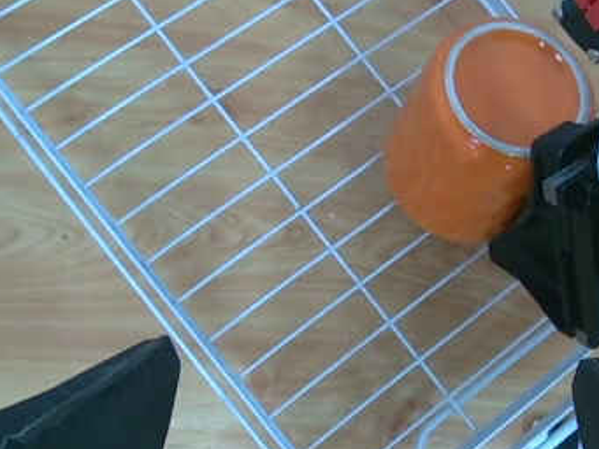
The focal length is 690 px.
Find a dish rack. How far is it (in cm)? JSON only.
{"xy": [199, 34], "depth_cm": 43.3}
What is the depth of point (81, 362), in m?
0.400
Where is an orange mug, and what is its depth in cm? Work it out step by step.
Position in the image: (499, 83)
Edge pixels: (412, 221), (547, 37)
Span in the image = sqrt((547 - 412)^2 + (221 - 37)^2) = 228 px
Real span ≈ 11.1 cm
Depth = focal length * real span / span in the image = 690 * 11.1 / 228 = 33.6 cm
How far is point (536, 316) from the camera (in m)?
0.443
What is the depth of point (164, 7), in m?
0.431
